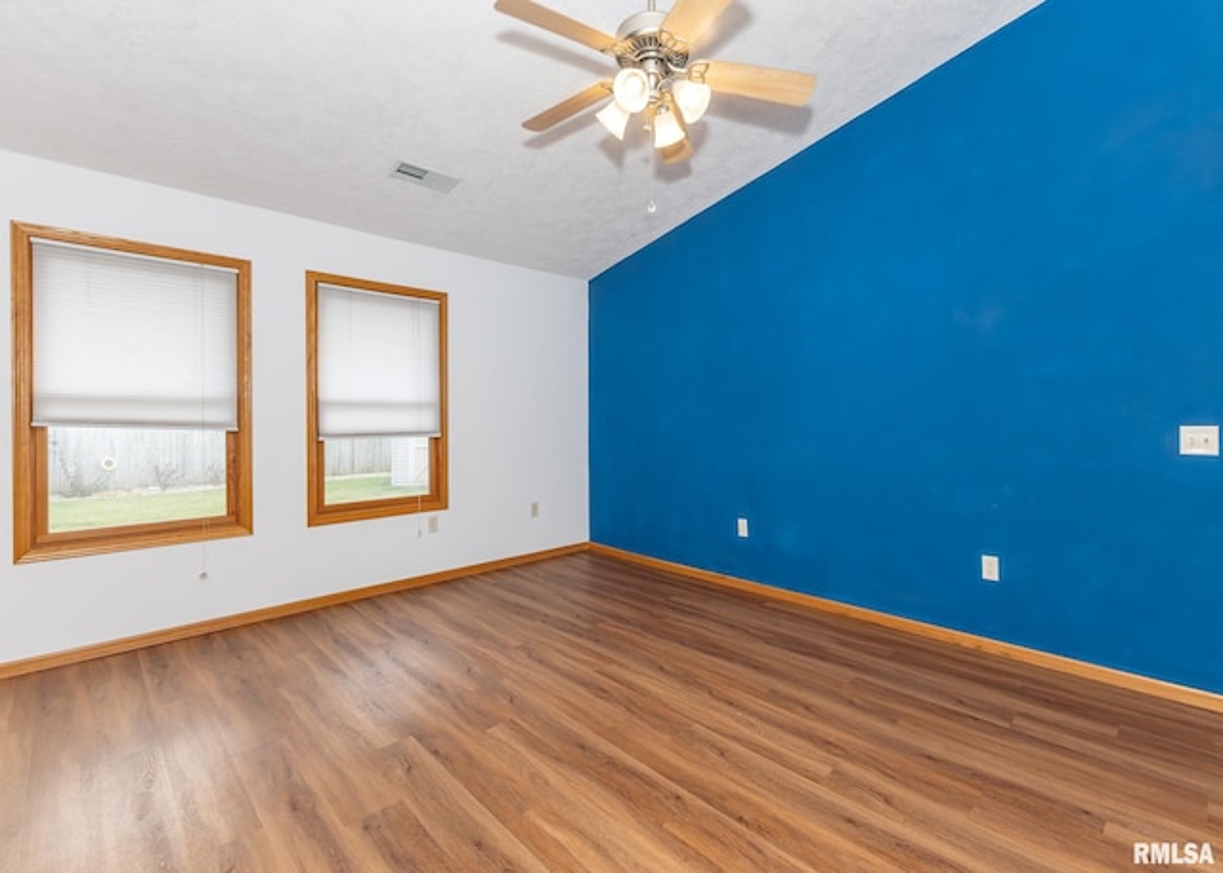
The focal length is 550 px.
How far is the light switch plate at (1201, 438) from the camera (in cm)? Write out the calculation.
Edge pixels: (1179, 440), (1219, 440)
Actual size ≈ 18.0 cm
Size in the image = 1219 - 1179 = 40 px
Distance = focal length · actual size / size in the image = 550 · 18.0 / 40 = 247.5 cm
